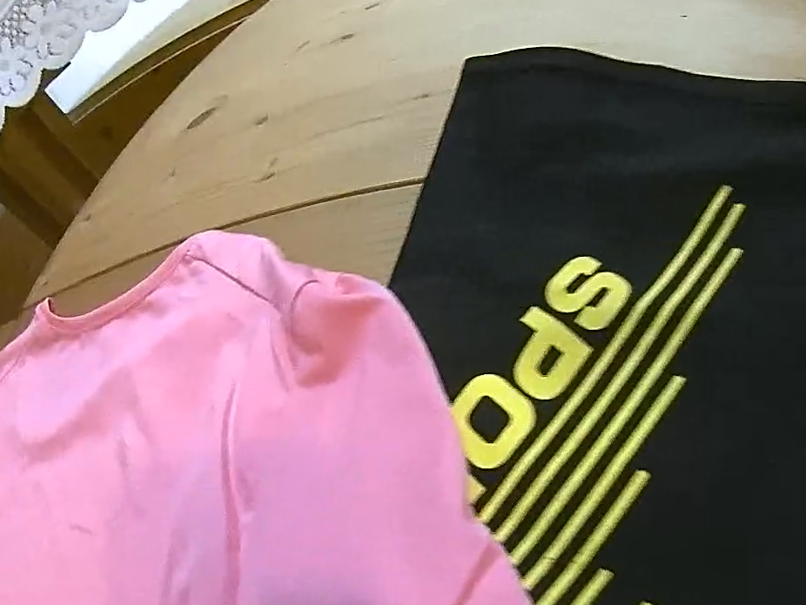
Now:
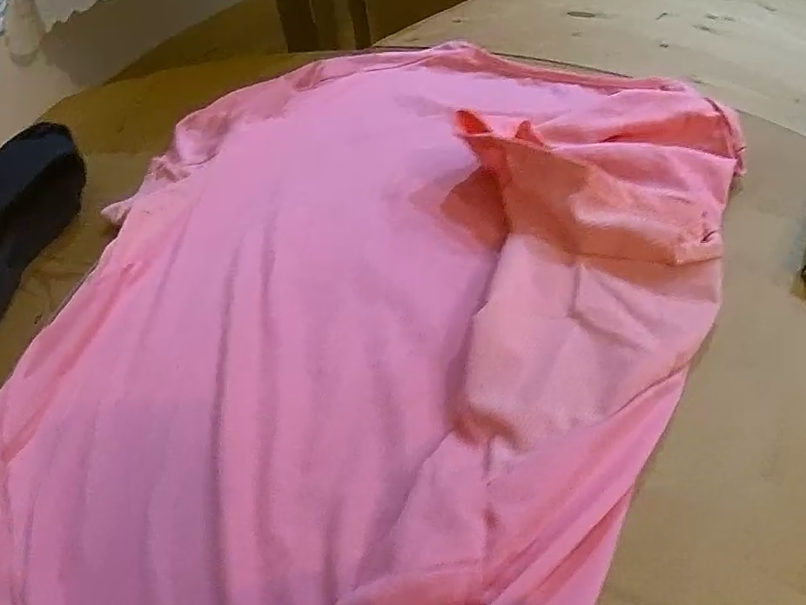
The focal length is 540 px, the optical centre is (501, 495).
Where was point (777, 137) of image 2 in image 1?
[342, 229]
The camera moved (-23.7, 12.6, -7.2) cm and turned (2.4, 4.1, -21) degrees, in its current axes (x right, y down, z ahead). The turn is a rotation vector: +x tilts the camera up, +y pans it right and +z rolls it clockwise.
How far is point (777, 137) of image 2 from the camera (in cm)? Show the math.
Same point in image 1: (342, 229)
Lens distortion: too large to triangulate
Estimated depth ≈ 28.3 cm
